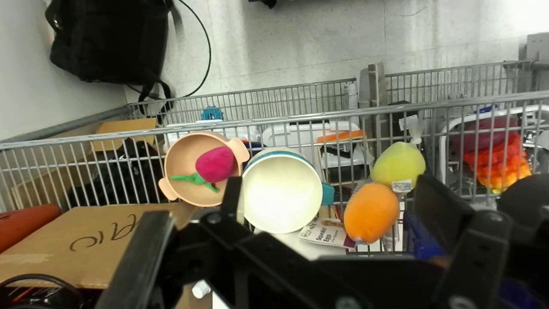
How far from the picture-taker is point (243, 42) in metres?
1.15

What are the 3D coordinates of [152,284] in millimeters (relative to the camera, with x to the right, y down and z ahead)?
(-33, 36, 86)

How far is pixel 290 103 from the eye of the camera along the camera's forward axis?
1142 millimetres

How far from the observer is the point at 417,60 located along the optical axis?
1094mm

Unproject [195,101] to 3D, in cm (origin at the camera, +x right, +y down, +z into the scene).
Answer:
(-30.2, -20.4, 121.3)

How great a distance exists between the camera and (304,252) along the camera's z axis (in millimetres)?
435

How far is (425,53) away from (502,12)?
0.860ft

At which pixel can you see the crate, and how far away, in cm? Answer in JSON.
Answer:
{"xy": [422, 240], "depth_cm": 39.0}

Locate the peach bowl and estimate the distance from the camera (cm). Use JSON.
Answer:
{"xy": [182, 150], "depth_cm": 49.2}

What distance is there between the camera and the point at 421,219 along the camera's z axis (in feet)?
0.51

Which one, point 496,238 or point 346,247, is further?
point 346,247

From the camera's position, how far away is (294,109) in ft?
3.75

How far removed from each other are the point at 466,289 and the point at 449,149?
37.15 inches

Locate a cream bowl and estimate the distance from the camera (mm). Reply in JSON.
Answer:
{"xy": [283, 193], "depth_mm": 490}

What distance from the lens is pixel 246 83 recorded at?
3.918ft

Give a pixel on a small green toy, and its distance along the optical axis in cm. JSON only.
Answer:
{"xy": [193, 178], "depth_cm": 49.9}

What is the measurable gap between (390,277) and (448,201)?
0.06 m

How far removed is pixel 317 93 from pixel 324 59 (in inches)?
5.12

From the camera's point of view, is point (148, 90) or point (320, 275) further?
point (148, 90)

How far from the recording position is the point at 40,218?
55.8cm
